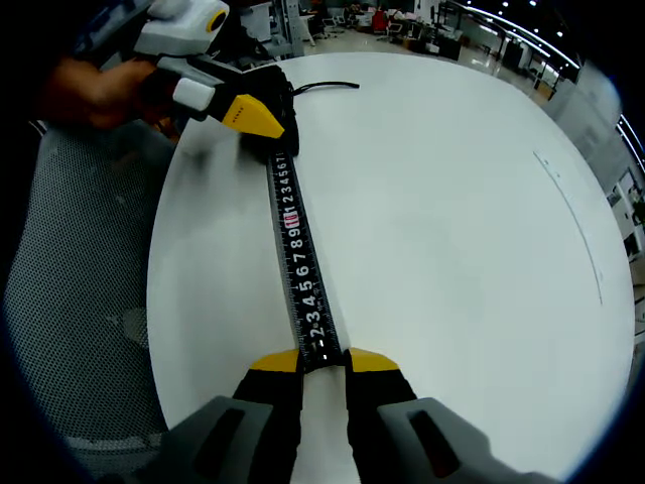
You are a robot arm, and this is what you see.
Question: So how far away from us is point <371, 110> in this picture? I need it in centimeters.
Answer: Maybe 23.3 cm.

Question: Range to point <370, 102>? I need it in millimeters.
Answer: Approximately 244 mm.

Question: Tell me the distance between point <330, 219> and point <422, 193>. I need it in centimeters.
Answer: Roughly 8.9 cm in a straight line.

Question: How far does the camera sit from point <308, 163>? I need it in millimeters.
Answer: Looks like 193 mm.

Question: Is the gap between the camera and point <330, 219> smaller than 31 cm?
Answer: yes

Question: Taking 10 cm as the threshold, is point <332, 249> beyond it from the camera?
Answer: yes

